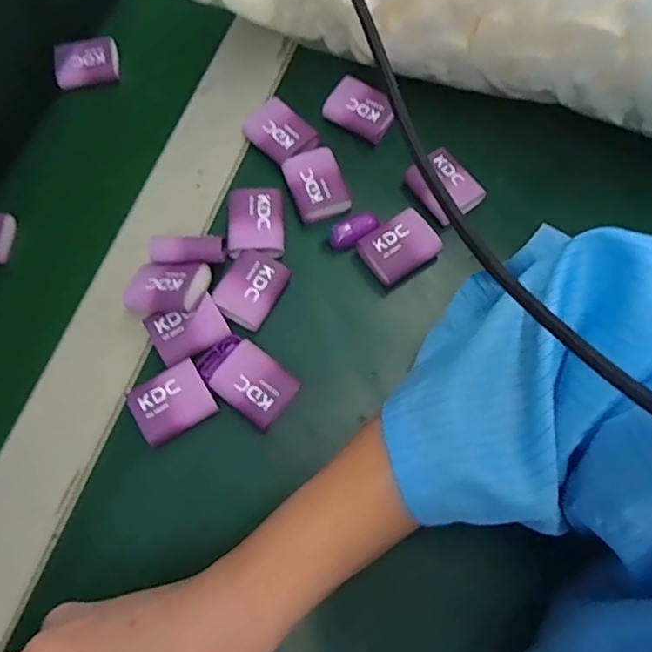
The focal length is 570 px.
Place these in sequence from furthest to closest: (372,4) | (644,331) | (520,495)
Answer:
(372,4) > (520,495) > (644,331)

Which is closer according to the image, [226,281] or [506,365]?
[506,365]

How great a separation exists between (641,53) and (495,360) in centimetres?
16.9

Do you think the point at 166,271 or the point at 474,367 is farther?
the point at 166,271

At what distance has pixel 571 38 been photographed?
0.289 meters

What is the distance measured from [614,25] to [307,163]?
0.177 metres

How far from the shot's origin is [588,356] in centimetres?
18.2

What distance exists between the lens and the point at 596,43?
0.287 meters

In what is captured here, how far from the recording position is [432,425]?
0.819 feet

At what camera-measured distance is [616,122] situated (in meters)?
0.351

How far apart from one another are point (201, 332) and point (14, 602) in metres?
0.166

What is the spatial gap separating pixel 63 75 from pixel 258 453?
11.76 inches

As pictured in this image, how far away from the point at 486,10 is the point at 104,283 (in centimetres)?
26.3

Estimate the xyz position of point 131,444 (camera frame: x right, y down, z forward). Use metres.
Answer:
(-0.107, 0.065, 0.307)

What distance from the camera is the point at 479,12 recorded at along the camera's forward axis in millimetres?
297

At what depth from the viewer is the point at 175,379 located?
0.314m

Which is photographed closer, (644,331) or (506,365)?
(644,331)

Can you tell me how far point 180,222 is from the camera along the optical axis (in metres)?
0.359

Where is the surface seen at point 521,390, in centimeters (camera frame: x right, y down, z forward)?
(8.3, 2.7, 24.6)

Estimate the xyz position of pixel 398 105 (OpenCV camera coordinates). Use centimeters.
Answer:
(3.0, -9.1, 23.5)

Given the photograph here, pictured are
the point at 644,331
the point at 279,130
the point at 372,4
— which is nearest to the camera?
the point at 644,331

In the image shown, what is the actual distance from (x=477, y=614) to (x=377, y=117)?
0.977 feet

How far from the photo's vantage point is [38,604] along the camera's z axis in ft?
0.931
